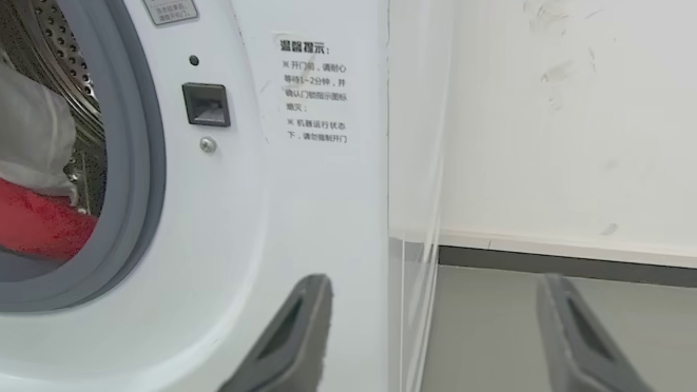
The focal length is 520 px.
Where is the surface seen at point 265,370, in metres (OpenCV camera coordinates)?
(-0.014, 0.029, 0.086)

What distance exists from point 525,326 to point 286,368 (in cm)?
82.7

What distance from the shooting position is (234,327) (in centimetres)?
34.1

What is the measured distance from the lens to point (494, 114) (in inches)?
33.89

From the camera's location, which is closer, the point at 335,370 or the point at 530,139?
the point at 335,370

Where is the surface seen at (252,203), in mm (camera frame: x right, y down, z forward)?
(-55, 5, 314)

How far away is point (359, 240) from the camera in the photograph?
0.950ft

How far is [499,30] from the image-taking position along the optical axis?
807mm

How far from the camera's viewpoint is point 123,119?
0.313 metres

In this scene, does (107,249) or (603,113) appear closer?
(107,249)

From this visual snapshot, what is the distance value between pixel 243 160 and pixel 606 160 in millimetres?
724

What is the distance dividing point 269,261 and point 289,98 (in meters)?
0.099

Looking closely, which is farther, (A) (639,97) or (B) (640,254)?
(B) (640,254)

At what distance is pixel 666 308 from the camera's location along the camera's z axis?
2.744 ft

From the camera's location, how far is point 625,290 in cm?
89.2

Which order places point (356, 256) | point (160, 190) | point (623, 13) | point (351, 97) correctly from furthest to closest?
point (623, 13) → point (160, 190) → point (356, 256) → point (351, 97)

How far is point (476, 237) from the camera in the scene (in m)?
0.963

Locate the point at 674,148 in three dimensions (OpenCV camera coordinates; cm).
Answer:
(53.1, -8.3, 79.7)

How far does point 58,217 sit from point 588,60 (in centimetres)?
72.7

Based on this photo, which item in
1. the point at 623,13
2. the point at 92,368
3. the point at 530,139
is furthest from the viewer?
the point at 530,139

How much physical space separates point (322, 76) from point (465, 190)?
716 mm

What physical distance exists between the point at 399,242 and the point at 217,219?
11.2cm

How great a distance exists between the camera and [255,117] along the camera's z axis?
291mm
